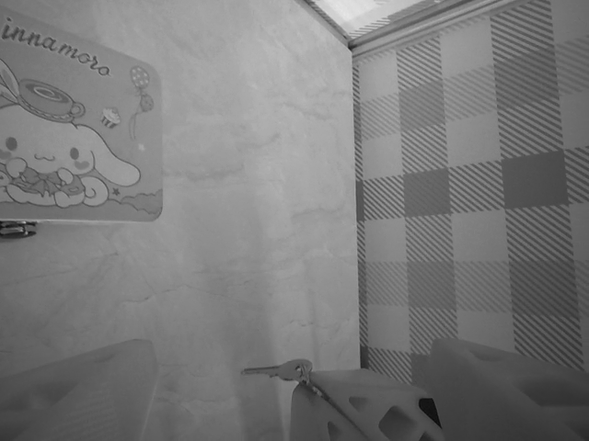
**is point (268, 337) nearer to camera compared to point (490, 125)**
Yes.

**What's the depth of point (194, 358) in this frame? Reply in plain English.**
Along the camera's viewing axis, point (194, 358) is 39.3cm out.

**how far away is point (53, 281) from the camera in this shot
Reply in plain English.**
The distance between the lens and point (53, 281) is 29.2cm.

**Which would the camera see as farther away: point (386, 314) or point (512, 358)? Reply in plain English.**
For point (386, 314) versus point (512, 358), the deeper object is point (386, 314).

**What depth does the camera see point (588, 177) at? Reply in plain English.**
From the lens, point (588, 177) is about 55.3cm away.

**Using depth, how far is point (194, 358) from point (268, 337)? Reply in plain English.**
The distance separating point (194, 358) and point (268, 337) is roughly 12.3cm.

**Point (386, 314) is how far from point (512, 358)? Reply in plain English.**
Straight-line distance, point (512, 358) to point (386, 314): 69.0cm.

